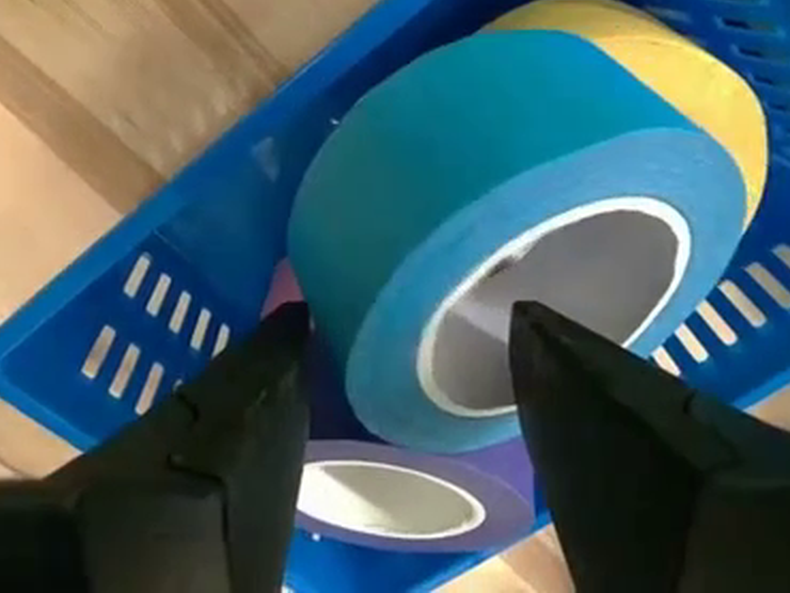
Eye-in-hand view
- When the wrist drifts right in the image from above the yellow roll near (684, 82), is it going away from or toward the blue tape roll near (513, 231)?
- Away from
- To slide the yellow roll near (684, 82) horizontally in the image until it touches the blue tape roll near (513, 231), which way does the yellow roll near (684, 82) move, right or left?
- Left
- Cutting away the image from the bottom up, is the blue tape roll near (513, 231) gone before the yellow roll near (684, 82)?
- Yes
